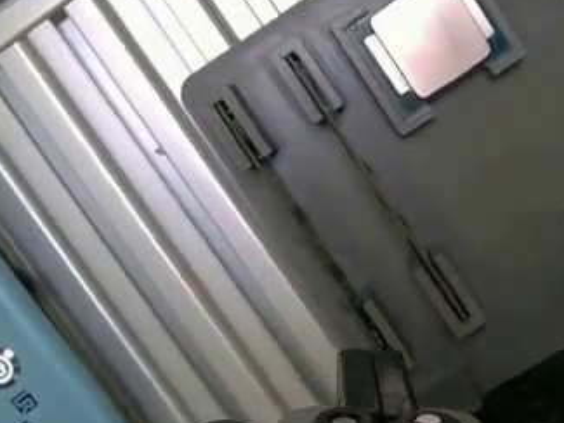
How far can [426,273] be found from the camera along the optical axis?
29.1cm

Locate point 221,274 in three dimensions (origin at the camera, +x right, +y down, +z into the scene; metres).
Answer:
(-0.028, 0.030, 0.329)

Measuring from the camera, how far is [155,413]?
1.110 feet

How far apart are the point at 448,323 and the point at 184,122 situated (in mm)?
150

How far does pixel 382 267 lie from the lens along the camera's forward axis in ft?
1.019

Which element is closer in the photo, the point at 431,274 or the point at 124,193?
the point at 431,274

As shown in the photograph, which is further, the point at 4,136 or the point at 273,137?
the point at 4,136

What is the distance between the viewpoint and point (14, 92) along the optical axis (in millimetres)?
329

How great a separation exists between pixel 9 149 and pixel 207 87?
0.101m

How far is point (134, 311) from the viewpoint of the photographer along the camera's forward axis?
334 mm

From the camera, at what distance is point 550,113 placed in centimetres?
29.6

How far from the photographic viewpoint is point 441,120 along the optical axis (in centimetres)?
30.0

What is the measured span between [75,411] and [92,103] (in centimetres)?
13.8

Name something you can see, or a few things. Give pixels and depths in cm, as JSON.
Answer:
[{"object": "clip holders", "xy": [445, 299], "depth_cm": 29.2}, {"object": "ram", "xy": [373, 207], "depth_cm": 30.8}]

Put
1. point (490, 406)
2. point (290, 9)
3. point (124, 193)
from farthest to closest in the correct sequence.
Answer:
point (124, 193), point (290, 9), point (490, 406)

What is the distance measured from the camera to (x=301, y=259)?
316mm

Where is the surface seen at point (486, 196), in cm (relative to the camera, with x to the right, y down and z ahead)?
(9.2, -0.7, 30.3)

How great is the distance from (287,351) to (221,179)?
88 millimetres
